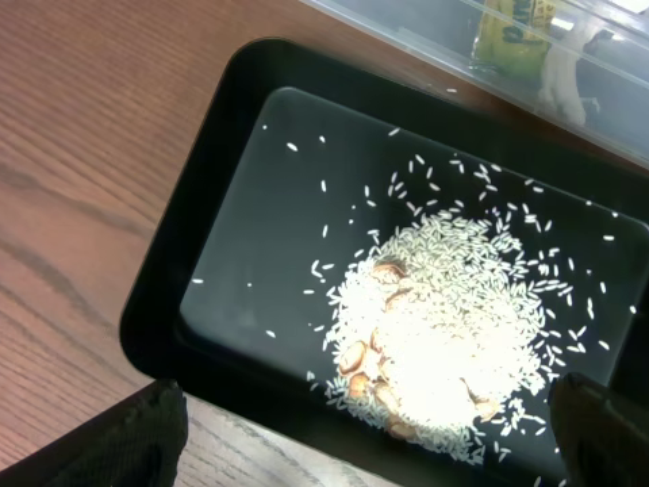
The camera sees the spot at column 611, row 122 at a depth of 225 mm.
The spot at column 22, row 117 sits 295 mm from the camera.
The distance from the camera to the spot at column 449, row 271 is 249 mm.
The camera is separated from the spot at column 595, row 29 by 159 mm.
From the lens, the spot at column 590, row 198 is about 241 mm away.
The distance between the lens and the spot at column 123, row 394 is 273 mm.
